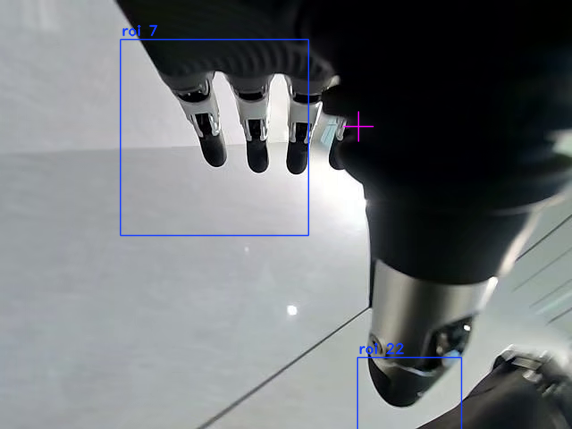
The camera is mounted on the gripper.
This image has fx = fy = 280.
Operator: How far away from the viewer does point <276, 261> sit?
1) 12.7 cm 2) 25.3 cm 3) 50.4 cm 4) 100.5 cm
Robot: 4) 100.5 cm
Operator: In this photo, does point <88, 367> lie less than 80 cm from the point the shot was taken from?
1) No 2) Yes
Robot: 2) Yes
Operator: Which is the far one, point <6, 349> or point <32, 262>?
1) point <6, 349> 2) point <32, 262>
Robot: 2) point <32, 262>
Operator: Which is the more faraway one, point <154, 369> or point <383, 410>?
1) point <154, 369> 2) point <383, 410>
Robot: 2) point <383, 410>
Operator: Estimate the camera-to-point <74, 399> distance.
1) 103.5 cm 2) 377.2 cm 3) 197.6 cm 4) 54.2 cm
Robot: 4) 54.2 cm
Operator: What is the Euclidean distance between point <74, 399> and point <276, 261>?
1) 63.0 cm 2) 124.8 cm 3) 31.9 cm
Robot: 1) 63.0 cm
